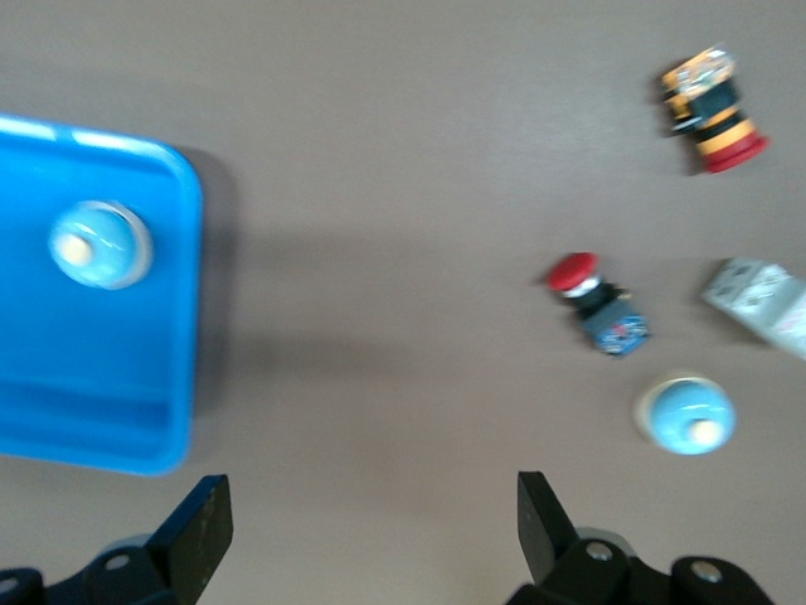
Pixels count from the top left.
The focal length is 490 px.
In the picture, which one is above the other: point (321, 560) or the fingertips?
The fingertips.

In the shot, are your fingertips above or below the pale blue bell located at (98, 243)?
Below.

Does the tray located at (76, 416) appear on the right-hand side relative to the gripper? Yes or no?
No.

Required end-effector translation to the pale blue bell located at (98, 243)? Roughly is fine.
8 inches left, 3 inches up, 7 inches forward.

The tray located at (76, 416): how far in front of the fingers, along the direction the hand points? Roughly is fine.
10 inches.

